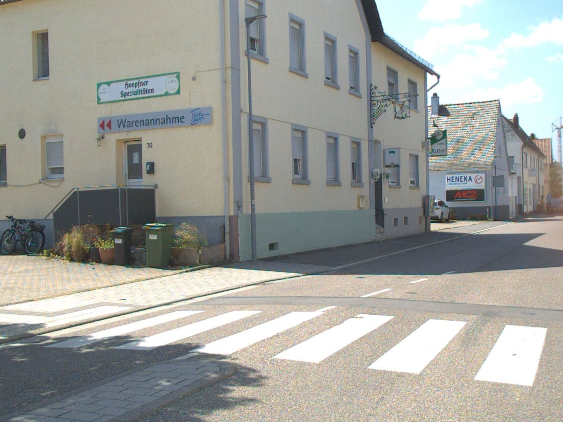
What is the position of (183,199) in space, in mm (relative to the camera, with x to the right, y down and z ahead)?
(-2747, -308, 19280)

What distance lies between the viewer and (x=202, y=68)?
1894 centimetres

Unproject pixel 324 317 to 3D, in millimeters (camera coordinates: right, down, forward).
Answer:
(578, 1363, 9256)

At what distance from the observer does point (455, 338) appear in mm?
7925

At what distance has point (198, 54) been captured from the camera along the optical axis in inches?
750

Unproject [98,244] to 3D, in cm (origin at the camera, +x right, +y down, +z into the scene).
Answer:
(-482, 85, 1820)

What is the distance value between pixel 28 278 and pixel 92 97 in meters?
6.90

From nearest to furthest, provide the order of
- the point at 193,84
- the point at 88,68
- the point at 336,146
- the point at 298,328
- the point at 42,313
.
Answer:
the point at 298,328
the point at 42,313
the point at 193,84
the point at 88,68
the point at 336,146

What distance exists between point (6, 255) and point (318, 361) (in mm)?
17259

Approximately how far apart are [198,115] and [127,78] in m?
2.78

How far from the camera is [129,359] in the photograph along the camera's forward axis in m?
7.08

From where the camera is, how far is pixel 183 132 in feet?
63.2

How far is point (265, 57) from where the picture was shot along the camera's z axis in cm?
2023

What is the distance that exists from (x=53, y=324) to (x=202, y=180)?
9.61 m

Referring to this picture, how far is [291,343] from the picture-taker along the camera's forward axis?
7.50 metres

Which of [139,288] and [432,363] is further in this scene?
[139,288]

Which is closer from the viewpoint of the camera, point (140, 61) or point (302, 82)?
point (140, 61)

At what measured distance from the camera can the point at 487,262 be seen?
1746cm

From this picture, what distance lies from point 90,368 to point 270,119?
14421mm

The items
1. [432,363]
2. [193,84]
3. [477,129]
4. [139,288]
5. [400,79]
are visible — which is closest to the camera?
[432,363]

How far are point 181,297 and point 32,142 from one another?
470 inches

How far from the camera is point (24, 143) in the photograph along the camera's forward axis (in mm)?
22077

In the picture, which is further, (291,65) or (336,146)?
(336,146)
